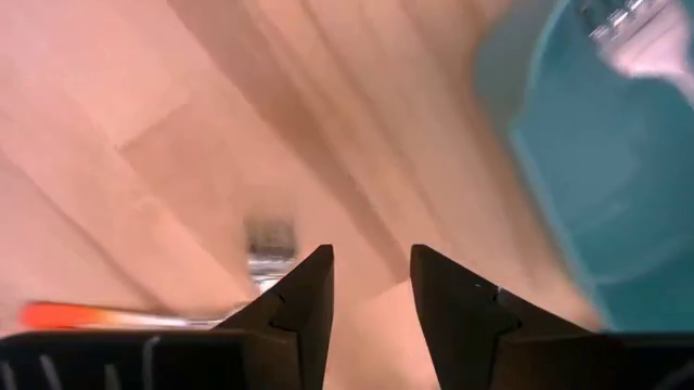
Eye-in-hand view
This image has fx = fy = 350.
What's the offset between my fingertips and the teal bin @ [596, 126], per axis of my own frame in millimeters?
right 121 mm, up 26 mm and forward 89 mm
Estimate the vertical offset, in the gripper frame, from the end-effector axis to the silver fork. (in millimeters)
up 73 mm
State the lateral offset of the silver fork with respect to the gripper tips. (in millimeters)
right 130 mm
fingertips to the silver fork, forward component along the gripper's axis only in millimeters?
about 89 mm
